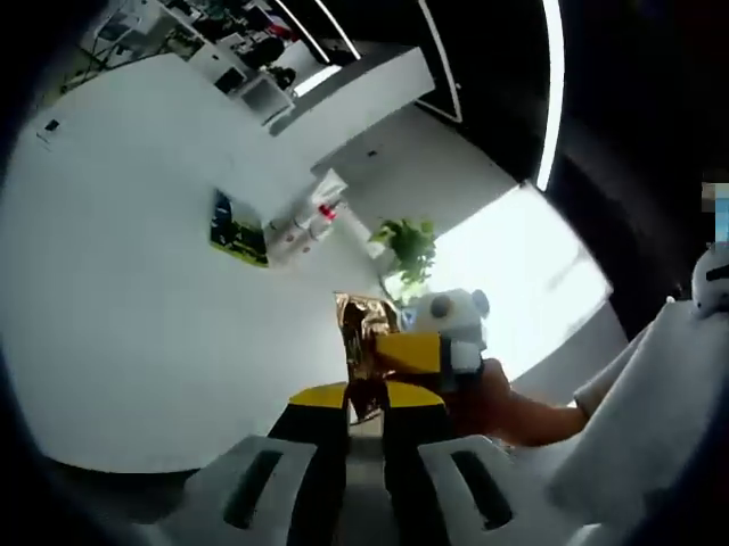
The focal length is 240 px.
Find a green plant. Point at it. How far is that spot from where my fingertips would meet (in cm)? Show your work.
Where the fingertips would meet: pixel (364, 366), depth ≈ 12.4 cm
Green plant: pixel (411, 241), depth ≈ 116.8 cm
Forward = object depth - fingertip depth = 116.8 - 12.4 = 104.4 cm
Right of the fingertips ≈ 21.1 cm
Down from the fingertips ≈ -20.5 cm
Distance = √(forward² + right² + down²) = √(104.4² + 21.1² + (-20.5)²) = 108.5 cm
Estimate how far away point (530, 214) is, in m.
2.349
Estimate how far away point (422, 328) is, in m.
0.236
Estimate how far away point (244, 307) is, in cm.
28.8
